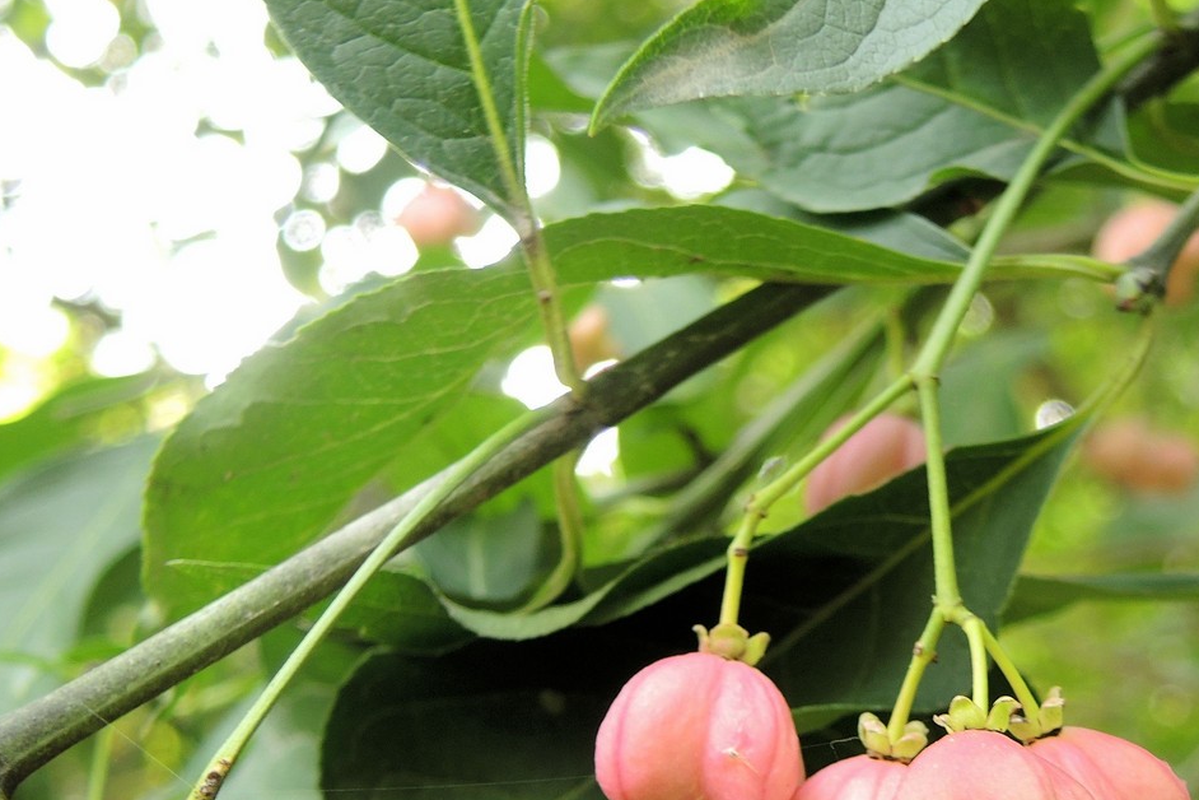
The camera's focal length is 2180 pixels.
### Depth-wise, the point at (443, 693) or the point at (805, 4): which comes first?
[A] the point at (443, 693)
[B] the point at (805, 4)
[B] the point at (805, 4)

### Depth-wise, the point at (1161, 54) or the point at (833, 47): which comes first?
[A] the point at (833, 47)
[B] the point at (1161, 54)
[A] the point at (833, 47)

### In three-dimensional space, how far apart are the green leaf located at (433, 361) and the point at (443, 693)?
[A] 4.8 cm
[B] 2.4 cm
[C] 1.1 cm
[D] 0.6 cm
[B] 2.4 cm

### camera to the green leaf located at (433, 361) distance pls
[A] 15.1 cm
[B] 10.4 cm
[A] 15.1 cm

